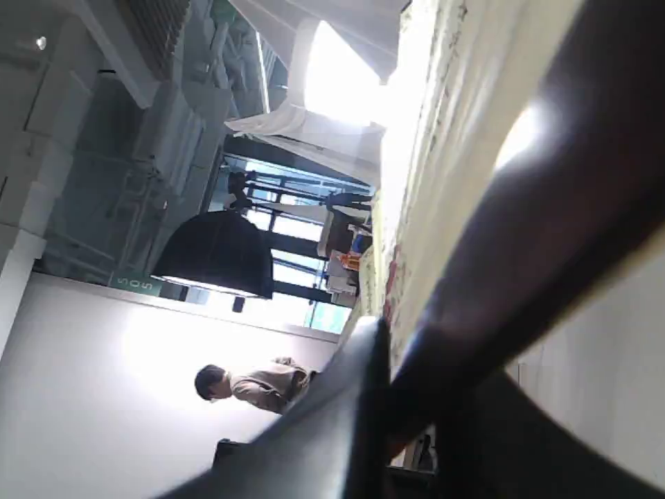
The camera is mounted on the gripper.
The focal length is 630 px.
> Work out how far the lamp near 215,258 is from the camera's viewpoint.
Around 372.6 cm
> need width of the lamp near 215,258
Around 62.3 cm
